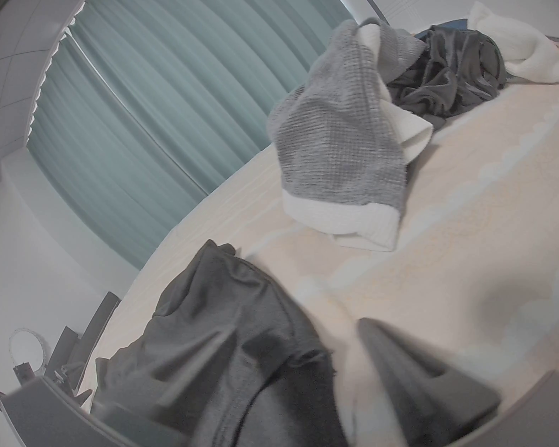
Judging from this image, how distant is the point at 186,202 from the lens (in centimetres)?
159.3

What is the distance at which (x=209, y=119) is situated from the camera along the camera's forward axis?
1222 millimetres

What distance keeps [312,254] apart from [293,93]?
18.8 centimetres

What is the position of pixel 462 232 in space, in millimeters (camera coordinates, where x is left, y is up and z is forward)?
(-91, -3, 67)

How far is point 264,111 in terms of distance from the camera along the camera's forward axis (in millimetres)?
1200

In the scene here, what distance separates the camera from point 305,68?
104.3 centimetres

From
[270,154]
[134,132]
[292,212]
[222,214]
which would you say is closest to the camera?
[292,212]

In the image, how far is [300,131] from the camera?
5.44 inches

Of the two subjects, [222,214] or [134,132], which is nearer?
[222,214]

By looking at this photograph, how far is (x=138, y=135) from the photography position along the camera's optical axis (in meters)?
1.253

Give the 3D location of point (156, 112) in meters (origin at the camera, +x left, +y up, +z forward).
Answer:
(0.962, 0.864, 1.170)

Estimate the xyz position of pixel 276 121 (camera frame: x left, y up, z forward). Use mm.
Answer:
(4, 104, 176)

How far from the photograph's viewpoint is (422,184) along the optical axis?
0.347ft

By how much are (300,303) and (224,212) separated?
1.141 feet

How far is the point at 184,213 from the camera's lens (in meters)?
1.655

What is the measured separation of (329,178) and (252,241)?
11.9cm

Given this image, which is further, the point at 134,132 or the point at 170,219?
the point at 170,219

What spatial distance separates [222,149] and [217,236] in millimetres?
1226

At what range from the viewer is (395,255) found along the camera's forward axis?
0.286 feet

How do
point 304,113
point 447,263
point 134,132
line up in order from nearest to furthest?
point 447,263
point 304,113
point 134,132

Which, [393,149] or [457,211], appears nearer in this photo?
[457,211]

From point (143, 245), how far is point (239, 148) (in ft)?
5.407

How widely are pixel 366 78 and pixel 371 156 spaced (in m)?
0.050
